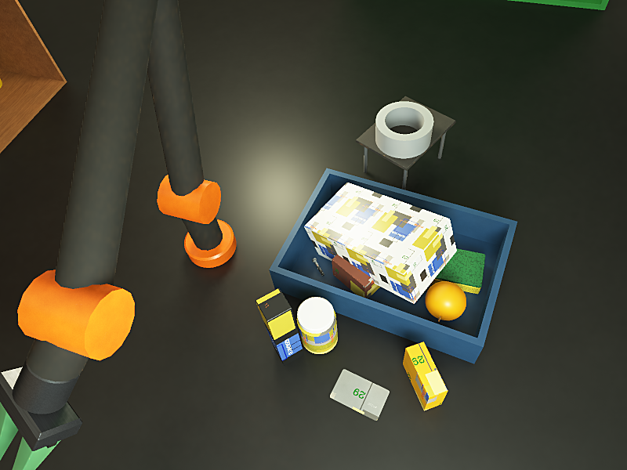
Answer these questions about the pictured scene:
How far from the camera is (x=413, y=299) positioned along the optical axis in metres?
0.808

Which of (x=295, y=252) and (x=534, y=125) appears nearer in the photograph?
(x=295, y=252)

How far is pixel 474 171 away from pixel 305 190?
1.218ft

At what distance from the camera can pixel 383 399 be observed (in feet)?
2.630

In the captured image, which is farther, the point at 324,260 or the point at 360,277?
the point at 324,260

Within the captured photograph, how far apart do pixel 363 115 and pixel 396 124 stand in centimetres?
19.8

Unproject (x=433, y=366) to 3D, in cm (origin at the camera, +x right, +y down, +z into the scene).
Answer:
(18.6, 20.3, 75.2)

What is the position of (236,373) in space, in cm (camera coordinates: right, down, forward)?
(-13.4, 24.1, 84.8)

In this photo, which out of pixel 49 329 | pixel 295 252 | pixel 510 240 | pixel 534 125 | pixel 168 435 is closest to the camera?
pixel 49 329

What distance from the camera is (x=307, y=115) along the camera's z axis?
3.954 feet

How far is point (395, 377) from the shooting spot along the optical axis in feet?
2.695

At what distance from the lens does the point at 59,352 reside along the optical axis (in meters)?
0.502

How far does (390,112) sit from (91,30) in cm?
106.3

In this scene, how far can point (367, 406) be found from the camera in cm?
79.7

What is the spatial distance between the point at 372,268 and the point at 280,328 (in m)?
0.195

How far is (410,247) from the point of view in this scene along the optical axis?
789mm

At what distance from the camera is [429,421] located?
30.60 inches
